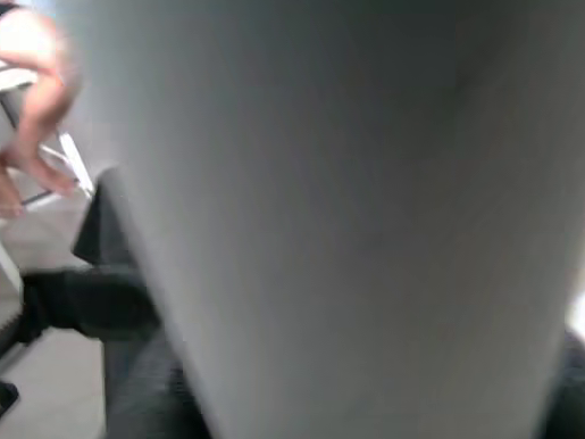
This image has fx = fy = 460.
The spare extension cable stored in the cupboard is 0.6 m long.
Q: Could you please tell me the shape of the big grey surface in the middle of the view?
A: It looks like a broad, smooth panel that narrows toward the bottom.
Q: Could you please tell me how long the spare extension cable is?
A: The spare extension cable is 0.6 m long.
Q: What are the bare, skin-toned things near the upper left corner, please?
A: A person's legs
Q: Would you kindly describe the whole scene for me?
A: A large, blurry grey surface blocks most of the view, with some dark objects along its lower left side. At the upper left, someone's bare legs can be seen beside what looks like a white metal frame, above a pale floor.
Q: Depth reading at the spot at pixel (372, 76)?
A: about 40 millimetres
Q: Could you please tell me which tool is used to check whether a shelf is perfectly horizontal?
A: A spirit level
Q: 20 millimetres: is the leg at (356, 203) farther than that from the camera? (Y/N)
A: Y
